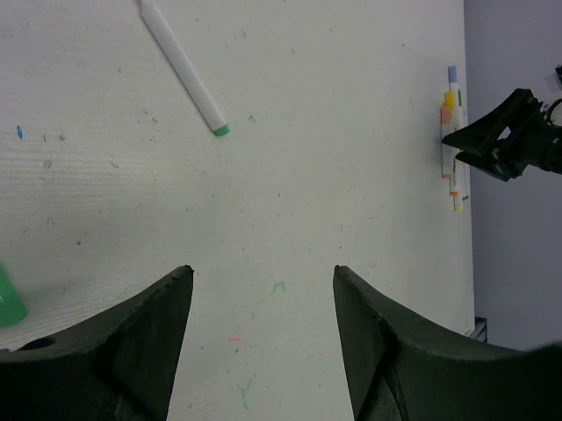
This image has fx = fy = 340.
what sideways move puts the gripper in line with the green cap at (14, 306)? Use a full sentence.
To line the gripper up with the green cap at (14, 306), it needs to move 0.124 m left.
